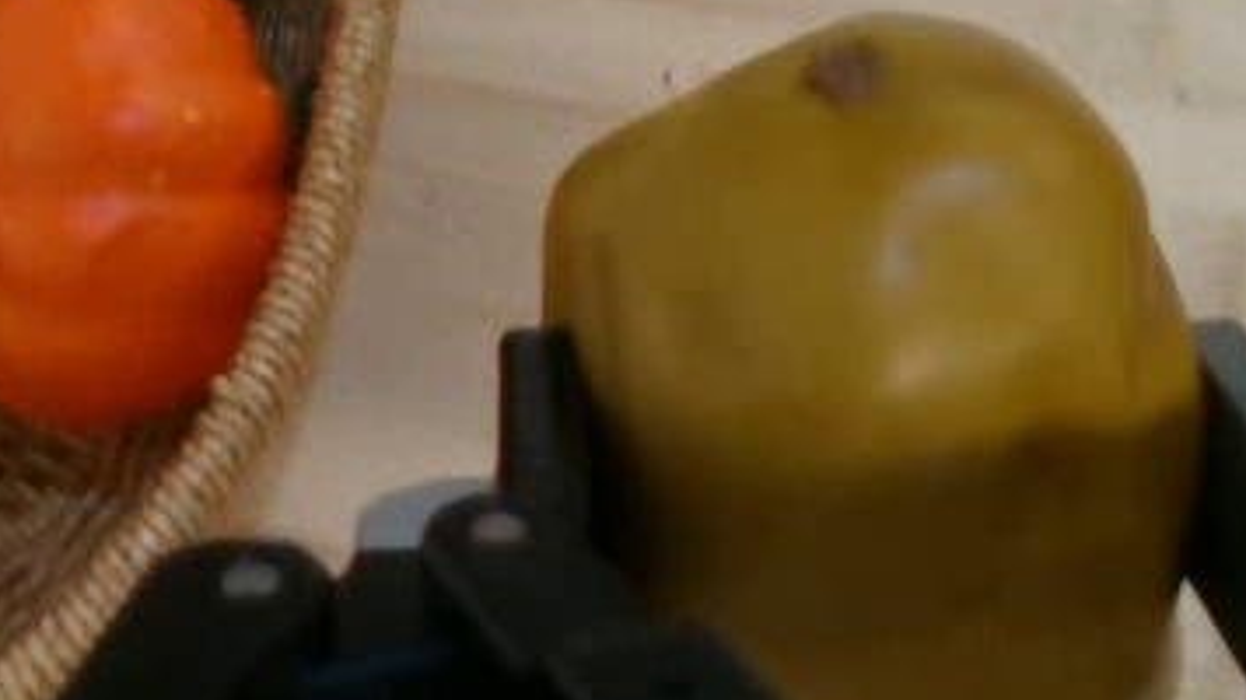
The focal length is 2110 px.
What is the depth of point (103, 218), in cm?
32.6
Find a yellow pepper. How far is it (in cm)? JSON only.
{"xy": [866, 295], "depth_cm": 16.0}
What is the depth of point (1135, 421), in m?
0.163
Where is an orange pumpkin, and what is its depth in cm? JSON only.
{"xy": [96, 134], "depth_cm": 32.8}
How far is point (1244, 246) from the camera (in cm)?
38.4
